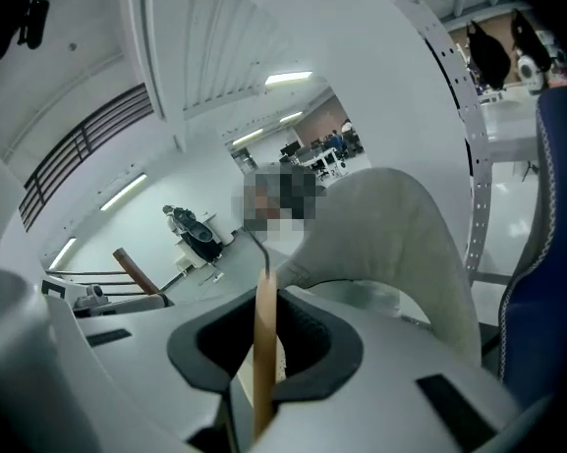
Operator: Judge whether pixel (249,244) lies more than 5.7 ft away from the camera.
Robot: yes
Operator: From this vantage point, how far off is pixel (231,247)?
Robot: approx. 10.4 ft
Operator: I'd like the distance from the camera to pixel (244,93).
Robot: approx. 7.7 ft
Operator: Give the 3D distance separating pixel (160,271) and pixel (314,118).
Robot: approx. 22.2 ft
